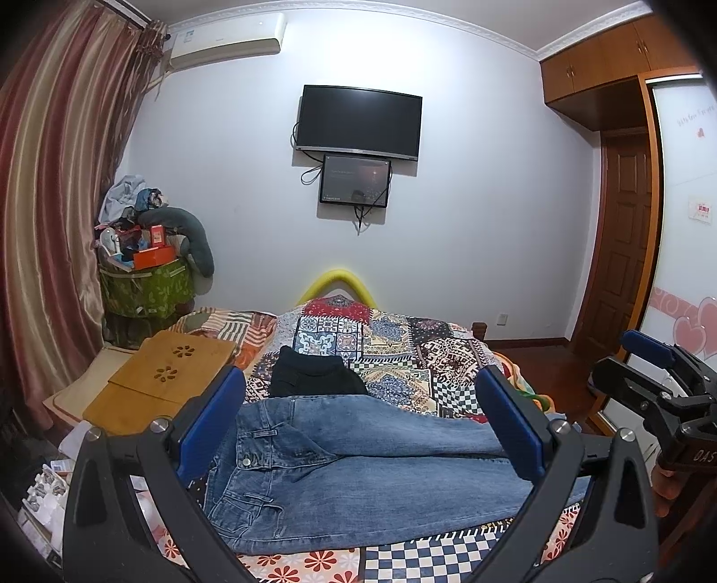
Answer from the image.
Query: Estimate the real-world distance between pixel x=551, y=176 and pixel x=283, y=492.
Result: As the crow flies, pixel x=551, y=176 to pixel x=283, y=492 is 2.37 m.
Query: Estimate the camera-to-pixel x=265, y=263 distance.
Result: The depth of pixel x=265, y=263 is 1.67 m.
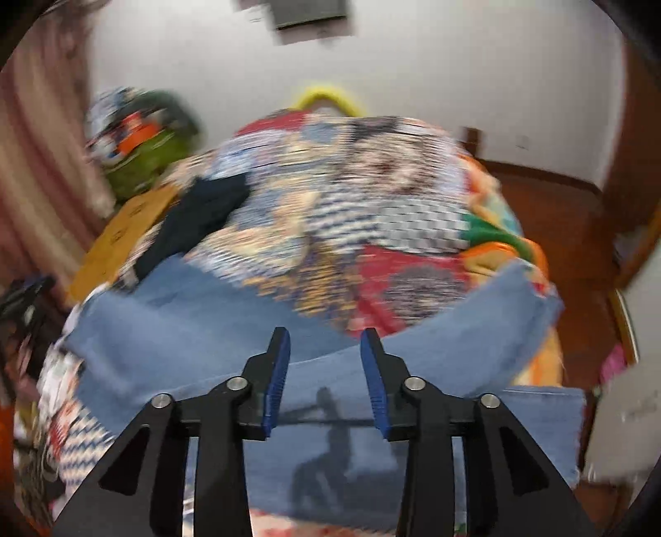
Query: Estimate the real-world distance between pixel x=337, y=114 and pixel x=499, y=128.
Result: As the crow flies, pixel x=337, y=114 to pixel x=499, y=128 is 1.01 m.
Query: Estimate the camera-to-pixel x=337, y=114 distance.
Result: The depth of pixel x=337, y=114 is 1.26 m.
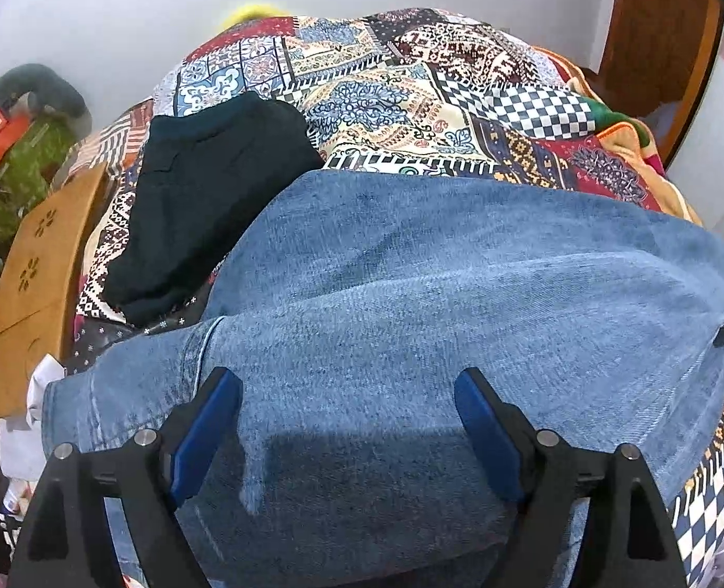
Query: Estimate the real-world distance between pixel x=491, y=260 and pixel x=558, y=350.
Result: As the crow flies, pixel x=491, y=260 to pixel x=558, y=350 is 0.06 m.
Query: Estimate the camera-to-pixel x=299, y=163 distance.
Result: The depth of pixel x=299, y=163 is 0.23 m.
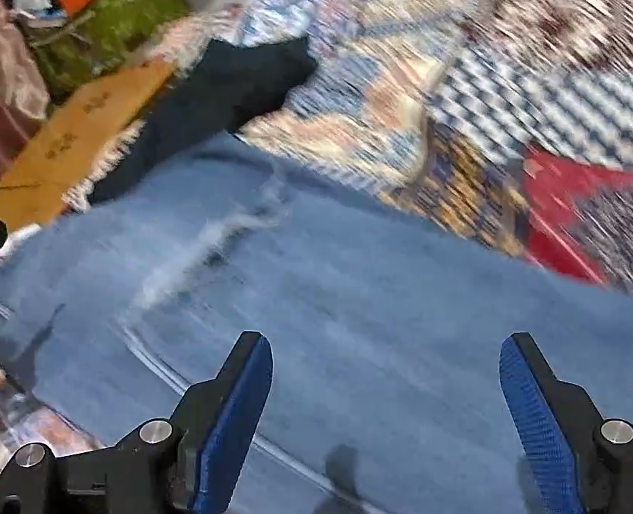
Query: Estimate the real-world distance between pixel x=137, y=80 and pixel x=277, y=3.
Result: As the crow flies, pixel x=137, y=80 to pixel x=277, y=3 is 0.35 m.
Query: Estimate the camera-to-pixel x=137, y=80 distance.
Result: The depth of pixel x=137, y=80 is 0.84 m.
